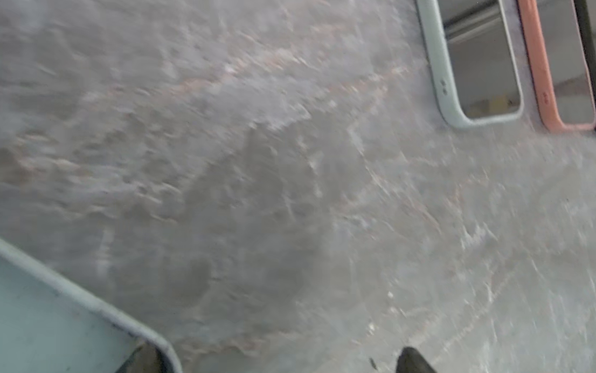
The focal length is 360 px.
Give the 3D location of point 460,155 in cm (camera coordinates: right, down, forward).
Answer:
(8.8, -1.7, 20.4)

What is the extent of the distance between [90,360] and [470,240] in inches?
7.03

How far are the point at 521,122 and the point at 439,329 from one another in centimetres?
15.0

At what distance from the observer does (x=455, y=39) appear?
0.647 feet

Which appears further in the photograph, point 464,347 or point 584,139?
point 584,139

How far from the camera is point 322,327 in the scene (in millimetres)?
137

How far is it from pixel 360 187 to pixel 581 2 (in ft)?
1.04

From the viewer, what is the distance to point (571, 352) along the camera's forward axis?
249mm

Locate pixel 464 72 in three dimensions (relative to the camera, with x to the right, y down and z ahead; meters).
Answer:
(0.089, -0.058, 0.198)

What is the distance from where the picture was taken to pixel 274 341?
4.93 inches

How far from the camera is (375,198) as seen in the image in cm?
16.1

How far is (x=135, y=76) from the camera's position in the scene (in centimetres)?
10.5

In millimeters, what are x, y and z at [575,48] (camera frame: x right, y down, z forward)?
(220, -104, 297)

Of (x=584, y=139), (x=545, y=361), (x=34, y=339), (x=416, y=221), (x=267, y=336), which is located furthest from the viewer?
(x=584, y=139)

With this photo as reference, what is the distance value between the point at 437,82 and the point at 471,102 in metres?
0.02

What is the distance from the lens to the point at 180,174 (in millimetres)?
111

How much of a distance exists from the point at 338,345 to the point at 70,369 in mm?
88

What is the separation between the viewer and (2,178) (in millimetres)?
85

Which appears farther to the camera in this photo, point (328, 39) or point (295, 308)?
point (328, 39)

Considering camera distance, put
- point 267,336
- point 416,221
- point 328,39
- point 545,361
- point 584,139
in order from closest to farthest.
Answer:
point 267,336
point 328,39
point 416,221
point 545,361
point 584,139

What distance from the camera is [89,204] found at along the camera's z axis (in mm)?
96

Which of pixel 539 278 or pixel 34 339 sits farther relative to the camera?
pixel 539 278

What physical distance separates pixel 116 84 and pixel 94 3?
2.4 centimetres
